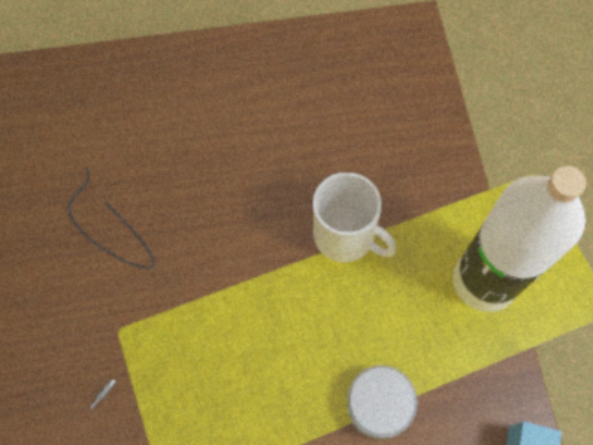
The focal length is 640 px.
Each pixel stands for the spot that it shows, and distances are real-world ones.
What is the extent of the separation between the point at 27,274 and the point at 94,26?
1.14 m

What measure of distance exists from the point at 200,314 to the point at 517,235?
42.7 cm

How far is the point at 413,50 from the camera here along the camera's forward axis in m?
1.00

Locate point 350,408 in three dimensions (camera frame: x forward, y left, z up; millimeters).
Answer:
(773, -65, -224)

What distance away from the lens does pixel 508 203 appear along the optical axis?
2.087 feet

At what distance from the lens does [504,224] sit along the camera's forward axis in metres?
0.64

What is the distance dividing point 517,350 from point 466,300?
0.09 meters

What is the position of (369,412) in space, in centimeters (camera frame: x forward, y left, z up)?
(76.8, -8.8, -22.9)

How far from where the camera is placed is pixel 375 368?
0.79 metres

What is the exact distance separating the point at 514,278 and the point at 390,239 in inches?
6.28

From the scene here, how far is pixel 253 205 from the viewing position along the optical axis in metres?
0.91

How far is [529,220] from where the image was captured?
61.3 centimetres

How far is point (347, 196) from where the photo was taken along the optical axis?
86.9 centimetres

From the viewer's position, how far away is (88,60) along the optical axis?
3.318ft
